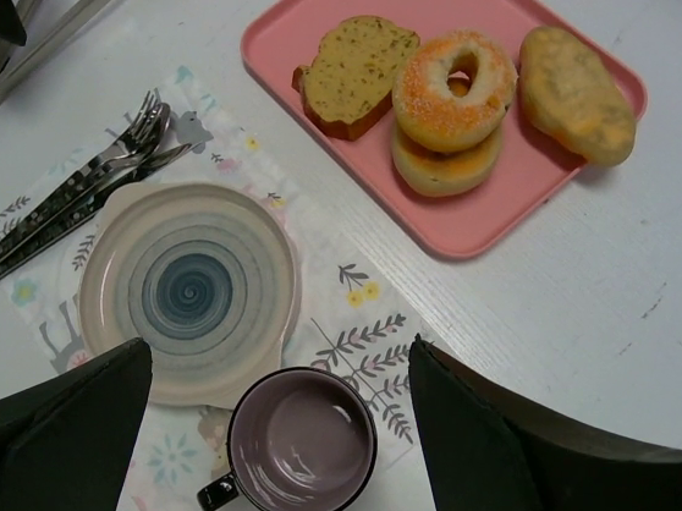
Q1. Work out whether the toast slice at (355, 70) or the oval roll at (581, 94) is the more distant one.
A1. The toast slice.

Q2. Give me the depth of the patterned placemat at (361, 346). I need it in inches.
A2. 15 inches.

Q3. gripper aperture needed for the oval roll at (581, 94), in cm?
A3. 7 centimetres.

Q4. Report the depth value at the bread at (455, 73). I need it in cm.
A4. 37 centimetres.

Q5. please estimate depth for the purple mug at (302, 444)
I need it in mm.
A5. 355 millimetres.

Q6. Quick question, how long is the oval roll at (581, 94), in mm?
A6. 116 millimetres.

